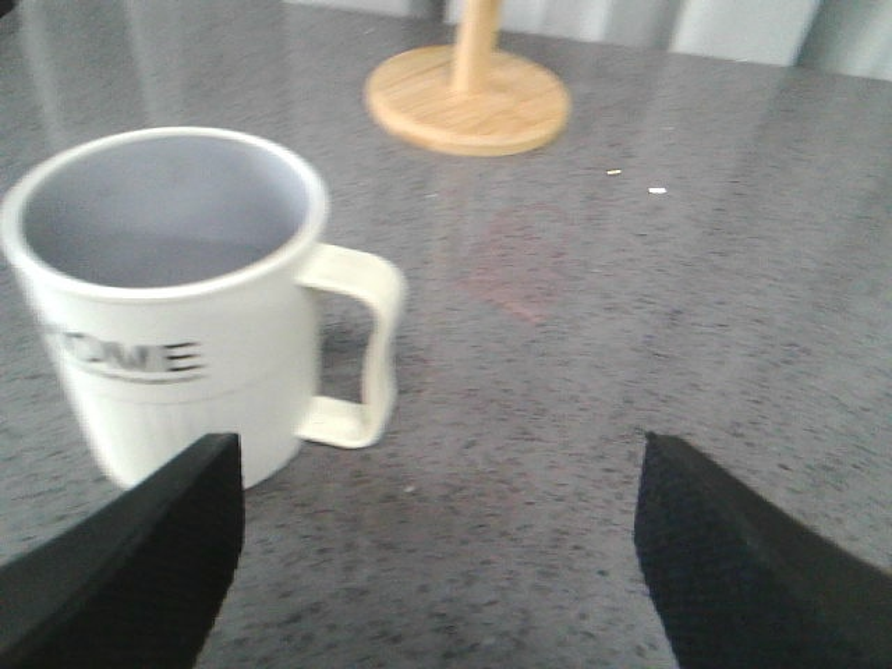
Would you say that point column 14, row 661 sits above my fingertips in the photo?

No.

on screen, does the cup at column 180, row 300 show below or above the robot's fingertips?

Above.

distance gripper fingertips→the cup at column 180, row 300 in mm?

89 mm.

